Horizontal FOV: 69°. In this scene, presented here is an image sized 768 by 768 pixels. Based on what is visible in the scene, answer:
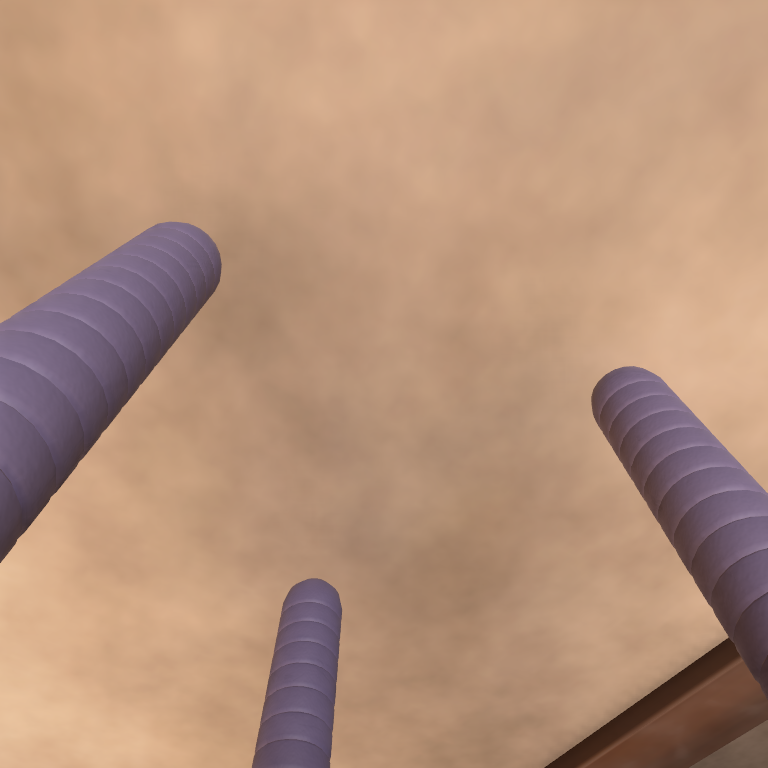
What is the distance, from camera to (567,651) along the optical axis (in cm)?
24.2

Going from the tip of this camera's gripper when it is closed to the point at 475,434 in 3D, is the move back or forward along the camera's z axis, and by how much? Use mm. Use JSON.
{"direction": "forward", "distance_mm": 46}

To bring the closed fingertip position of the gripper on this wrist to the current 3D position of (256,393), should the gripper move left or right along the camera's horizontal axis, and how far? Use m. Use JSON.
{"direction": "left", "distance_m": 0.039}

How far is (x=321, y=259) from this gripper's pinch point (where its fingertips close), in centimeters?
5.1

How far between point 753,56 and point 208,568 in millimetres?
231

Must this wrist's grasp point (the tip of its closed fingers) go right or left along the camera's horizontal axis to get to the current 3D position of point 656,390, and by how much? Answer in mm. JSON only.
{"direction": "right", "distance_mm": 58}

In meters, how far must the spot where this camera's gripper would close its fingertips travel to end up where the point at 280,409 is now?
0.052

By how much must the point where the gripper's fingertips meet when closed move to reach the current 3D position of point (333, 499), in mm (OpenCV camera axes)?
(-16, 30, 60)

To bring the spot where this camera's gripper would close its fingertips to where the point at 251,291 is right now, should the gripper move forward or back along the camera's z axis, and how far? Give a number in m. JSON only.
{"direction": "forward", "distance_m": 0.022}

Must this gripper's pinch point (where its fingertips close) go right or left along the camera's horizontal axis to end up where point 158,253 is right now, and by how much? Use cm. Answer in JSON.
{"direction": "left", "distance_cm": 3.5}

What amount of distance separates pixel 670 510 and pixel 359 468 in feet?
0.377

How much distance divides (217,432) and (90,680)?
0.151 meters

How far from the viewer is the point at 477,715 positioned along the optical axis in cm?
26.4

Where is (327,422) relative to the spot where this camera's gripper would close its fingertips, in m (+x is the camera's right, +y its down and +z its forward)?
(-0.017, 0.002, 0.044)

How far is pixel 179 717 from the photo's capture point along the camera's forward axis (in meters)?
0.263

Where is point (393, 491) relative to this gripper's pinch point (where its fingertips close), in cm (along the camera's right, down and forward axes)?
(0.5, 2.7, 5.8)

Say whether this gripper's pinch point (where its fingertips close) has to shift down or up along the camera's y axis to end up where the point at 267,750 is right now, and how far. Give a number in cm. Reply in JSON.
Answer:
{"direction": "down", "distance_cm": 6.7}

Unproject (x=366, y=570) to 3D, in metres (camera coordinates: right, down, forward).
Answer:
(-0.007, 0.072, 0.217)

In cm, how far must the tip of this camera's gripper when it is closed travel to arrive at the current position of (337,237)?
5.4

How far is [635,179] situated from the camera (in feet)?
0.486
